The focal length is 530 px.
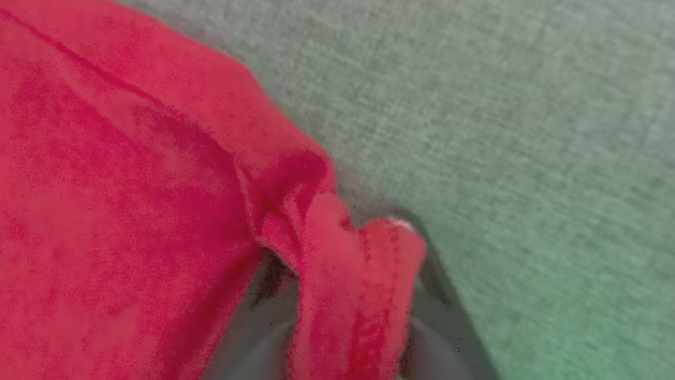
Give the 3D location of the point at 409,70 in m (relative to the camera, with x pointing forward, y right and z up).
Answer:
(0.090, 0.012, 0.021)

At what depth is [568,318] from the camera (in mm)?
96

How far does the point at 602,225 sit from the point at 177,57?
0.077 metres

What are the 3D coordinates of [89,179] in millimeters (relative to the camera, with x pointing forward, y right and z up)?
(88, -41, 2)

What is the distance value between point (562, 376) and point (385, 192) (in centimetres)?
4.6

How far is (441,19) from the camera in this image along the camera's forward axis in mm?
88

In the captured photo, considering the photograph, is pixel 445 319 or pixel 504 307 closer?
pixel 445 319

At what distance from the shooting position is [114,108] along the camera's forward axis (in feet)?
0.279

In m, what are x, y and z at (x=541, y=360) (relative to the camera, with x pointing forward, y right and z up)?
(0.097, 0.036, -0.030)

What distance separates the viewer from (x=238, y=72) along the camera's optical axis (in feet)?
0.276

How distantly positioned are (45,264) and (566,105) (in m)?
0.092

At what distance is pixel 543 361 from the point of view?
3.83 inches

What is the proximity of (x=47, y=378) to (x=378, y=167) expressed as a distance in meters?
0.067

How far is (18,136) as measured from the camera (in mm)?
87

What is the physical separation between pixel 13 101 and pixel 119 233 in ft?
0.092

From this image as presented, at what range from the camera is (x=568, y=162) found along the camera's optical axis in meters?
0.092

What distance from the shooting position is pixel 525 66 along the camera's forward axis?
89mm

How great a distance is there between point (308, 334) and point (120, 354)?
38mm

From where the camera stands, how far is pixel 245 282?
0.290 ft
